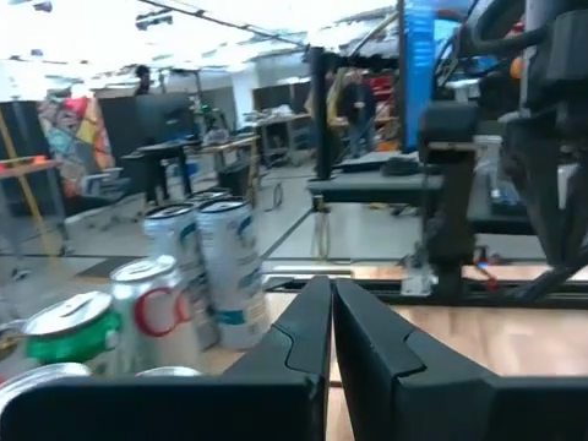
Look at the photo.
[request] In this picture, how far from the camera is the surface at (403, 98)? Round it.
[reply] Close to 0.95 m.
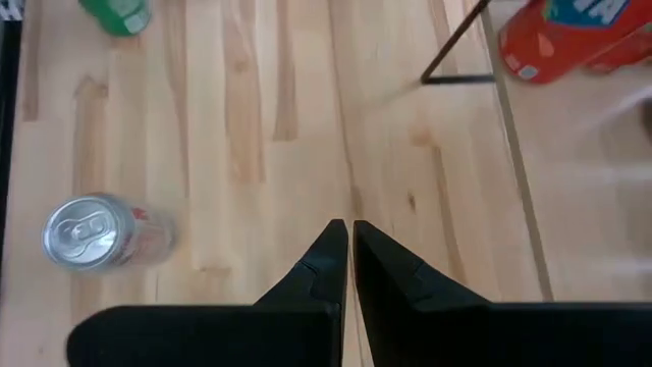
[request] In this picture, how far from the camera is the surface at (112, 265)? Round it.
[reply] Close to 0.25 m.
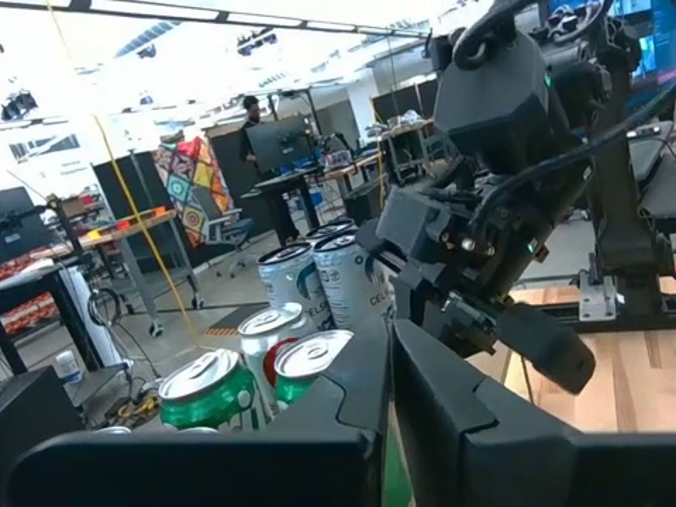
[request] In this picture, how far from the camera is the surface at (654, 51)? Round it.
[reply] Close to 1.16 m.
